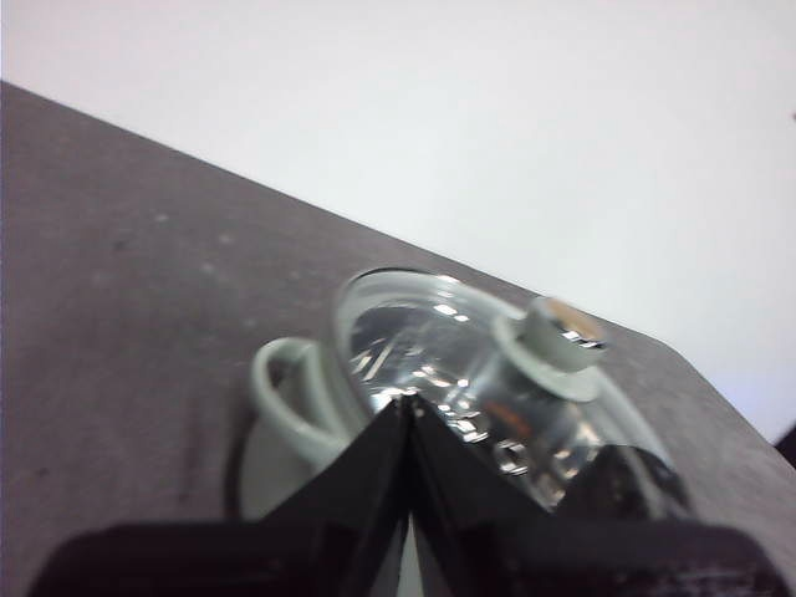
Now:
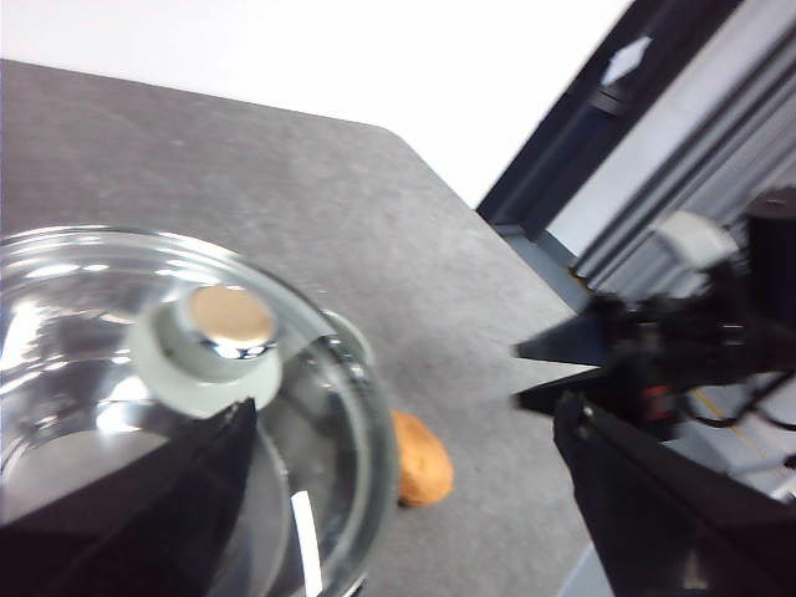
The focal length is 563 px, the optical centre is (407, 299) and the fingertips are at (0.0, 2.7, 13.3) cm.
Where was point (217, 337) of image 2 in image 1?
[565, 327]
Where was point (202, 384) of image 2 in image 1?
[547, 366]
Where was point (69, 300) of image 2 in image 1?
[441, 331]
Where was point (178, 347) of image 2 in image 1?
[531, 330]
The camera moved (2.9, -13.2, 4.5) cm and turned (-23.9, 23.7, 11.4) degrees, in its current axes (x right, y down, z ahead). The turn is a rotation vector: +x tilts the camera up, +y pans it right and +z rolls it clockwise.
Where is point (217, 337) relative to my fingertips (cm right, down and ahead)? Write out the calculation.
Same point in image 1: (565, 327)
Lens distortion: small
With the camera's turn undone = (565, 327) rotated by (23.9, -23.7, -11.4) degrees = (306, 73)
Disparity in y = 73 - 337 = -264 px
Pixels from centre = 73 - 299 = -226 px
Depth = (focal length * move down - pixels from centre * move ahead) / disparity = (563 * (-13.2) - (-226) * 4.5) / (-264) = (-7431.6 - (-1017)) / (-264) = -6414.6 / (-264) = 24.3 cm
Right of the camera = (x - centre x) * depth / focal length = (217 - 407) * 24.3 / 563 = -8.2 cm
Down from the camera = (y - centre y) * depth / focal length = (337 - 299) * 24.3 / 563 = 1.6 cm
Offset = (right, down, depth) - fingertips = (-8.2, 1.6, 24.3) - (0.0, 2.7, 13.3) = (-8.2, -1.1, 11.0) cm
Between the fingers? no
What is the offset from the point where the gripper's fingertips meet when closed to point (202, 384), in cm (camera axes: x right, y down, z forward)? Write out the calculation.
Same point in image 1: (547, 366)
Lens distortion: small
With the camera's turn undone = (547, 366) rotated by (23.9, -23.7, -11.4) degrees = (295, 118)
Disparity in y = 118 - 384 = -266 px
Pixels from centre = 118 - 299 = -181 px
Depth = (focal length * move down - pixels from centre * move ahead) / disparity = (563 * (-13.2) - (-181) * 4.5) / (-266) = (-7431.6 - (-814.5)) / (-266) = -6617.1 / (-266) = 24.9 cm
Right of the camera = (x - centre x) * depth / focal length = (202 - 407) * 24.9 / 563 = -9.1 cm
Down from the camera = (y - centre y) * depth / focal length = (384 - 299) * 24.9 / 563 = 3.8 cm
Offset = (right, down, depth) - fingertips = (-9.1, 3.8, 24.9) - (0.0, 2.7, 13.3) = (-9.1, 1.1, 11.6) cm
Between the fingers? no
